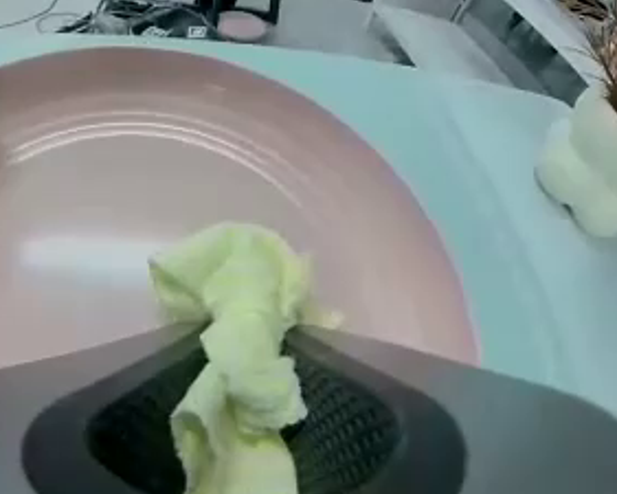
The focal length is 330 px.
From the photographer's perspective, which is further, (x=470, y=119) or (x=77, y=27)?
(x=77, y=27)

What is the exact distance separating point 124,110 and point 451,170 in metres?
0.20

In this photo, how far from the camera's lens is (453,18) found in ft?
5.37

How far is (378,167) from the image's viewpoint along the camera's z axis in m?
0.14

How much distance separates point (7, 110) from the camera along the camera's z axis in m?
0.10

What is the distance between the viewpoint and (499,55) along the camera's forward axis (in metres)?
1.51

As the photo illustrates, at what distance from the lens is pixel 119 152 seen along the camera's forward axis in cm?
13.4

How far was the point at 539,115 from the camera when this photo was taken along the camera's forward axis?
0.957 feet

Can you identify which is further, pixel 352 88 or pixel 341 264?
pixel 352 88

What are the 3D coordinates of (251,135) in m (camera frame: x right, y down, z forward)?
(-0.027, -0.054, 0.151)

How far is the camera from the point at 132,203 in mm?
133

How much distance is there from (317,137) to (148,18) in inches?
49.42

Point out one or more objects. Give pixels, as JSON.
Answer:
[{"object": "white vase", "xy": [604, 172]}, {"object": "cloth", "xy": [236, 312]}]

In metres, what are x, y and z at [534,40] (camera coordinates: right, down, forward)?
(1.569, -1.233, 1.745)

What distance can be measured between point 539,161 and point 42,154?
0.33 metres

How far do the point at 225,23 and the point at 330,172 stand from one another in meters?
1.44

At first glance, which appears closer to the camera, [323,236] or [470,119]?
[323,236]

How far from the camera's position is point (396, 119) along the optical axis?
0.705ft
